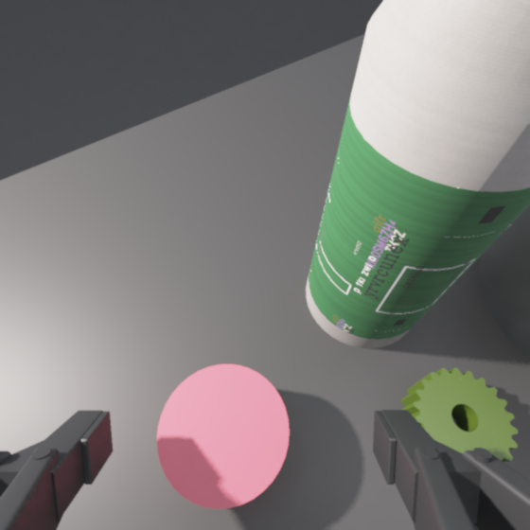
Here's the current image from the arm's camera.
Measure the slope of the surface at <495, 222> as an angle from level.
90°

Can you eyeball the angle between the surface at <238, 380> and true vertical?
90°

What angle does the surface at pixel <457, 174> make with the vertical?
0°

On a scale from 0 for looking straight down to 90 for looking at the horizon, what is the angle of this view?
32°

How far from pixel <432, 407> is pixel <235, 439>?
93 millimetres

